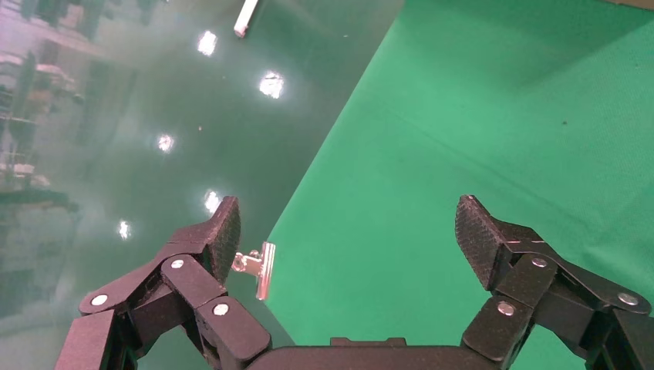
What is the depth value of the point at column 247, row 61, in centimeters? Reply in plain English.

The camera sees the point at column 247, row 61 at a depth of 51.8 cm.

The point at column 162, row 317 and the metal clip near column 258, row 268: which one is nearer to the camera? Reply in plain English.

Between the point at column 162, row 317 and the metal clip near column 258, row 268, the lens is nearest to the point at column 162, row 317.

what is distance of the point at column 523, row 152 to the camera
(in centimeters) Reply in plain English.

The point at column 523, row 152 has a depth from the camera of 28.5 cm.

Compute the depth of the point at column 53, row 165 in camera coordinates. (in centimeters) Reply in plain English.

Along the camera's viewing axis, the point at column 53, row 165 is 77.3 cm out.

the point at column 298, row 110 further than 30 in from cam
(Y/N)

N

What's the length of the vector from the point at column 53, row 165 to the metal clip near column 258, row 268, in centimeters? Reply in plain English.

As the crow flies, the point at column 53, row 165 to the metal clip near column 258, row 268 is 63.9 cm.

